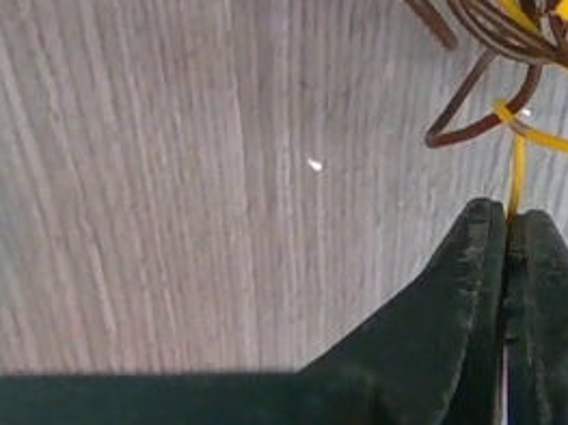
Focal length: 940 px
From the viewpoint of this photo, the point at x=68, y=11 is 18 cm away.
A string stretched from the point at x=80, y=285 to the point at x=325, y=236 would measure 7 cm.
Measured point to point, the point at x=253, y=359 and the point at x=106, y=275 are 4 cm apart.
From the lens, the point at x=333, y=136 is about 18 cm away.
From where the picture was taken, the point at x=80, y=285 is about 25 cm away.
